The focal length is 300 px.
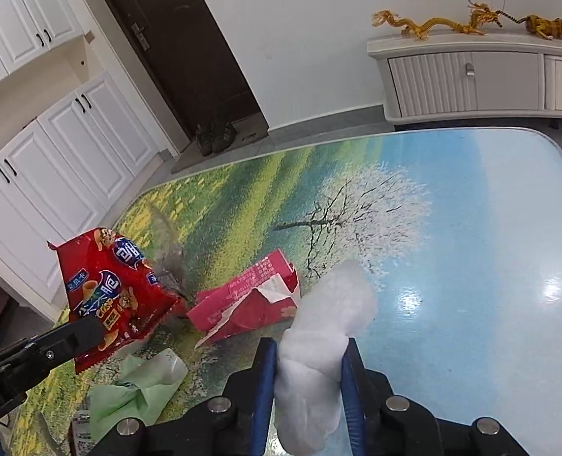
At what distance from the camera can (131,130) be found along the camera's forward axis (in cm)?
201.4

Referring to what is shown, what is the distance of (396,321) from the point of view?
148mm

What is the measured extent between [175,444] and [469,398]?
0.123 m

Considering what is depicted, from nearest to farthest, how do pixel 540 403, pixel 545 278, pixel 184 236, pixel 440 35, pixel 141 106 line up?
pixel 540 403
pixel 545 278
pixel 184 236
pixel 440 35
pixel 141 106

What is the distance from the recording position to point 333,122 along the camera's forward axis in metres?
1.373

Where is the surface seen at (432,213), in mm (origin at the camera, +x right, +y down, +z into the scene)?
(103, -13, 190)

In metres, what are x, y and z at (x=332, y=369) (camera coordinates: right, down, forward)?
(0.018, 0.049, 0.097)

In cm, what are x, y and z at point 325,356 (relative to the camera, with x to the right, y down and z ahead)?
(1.5, 4.5, 9.8)

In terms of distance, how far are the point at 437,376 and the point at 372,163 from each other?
0.191 m

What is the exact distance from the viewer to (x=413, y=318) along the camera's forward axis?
144 millimetres

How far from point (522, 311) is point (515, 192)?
99 millimetres

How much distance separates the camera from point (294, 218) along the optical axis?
24.7 cm

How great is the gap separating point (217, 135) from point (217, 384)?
5.979 feet

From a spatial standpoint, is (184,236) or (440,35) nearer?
(184,236)

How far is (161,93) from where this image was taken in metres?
2.093

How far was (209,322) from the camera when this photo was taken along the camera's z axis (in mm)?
170

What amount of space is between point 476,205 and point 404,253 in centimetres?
6.6

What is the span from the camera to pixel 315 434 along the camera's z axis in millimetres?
91

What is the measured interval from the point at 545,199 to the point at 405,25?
110.0cm

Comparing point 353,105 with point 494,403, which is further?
point 353,105

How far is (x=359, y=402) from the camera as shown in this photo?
2.86 inches

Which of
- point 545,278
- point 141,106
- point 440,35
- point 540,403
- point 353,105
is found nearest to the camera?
point 540,403
